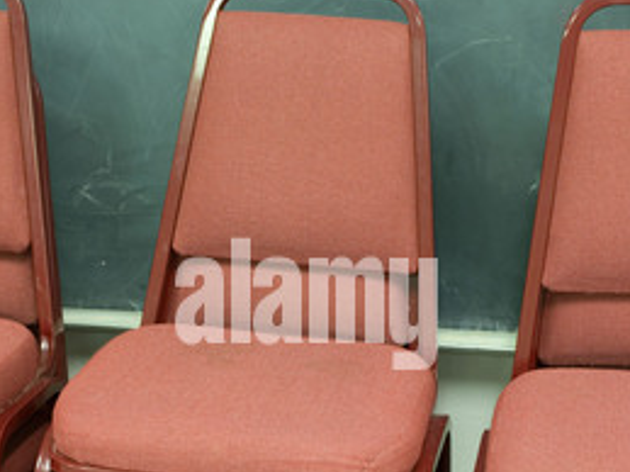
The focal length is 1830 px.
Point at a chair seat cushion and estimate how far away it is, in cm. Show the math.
Pixel: (249, 414)
Edges: (59, 405), (429, 419)
Size in the image = √((429 − 59)² + (419 − 405)²) = 370 px
Physical size ≈ 40.6 cm
Distance = focal length × physical size / size in the image = 1830 × 40.6 / 370 = 200.8 cm
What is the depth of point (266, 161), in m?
2.279
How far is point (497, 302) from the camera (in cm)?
245.6
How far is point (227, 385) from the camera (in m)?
2.078
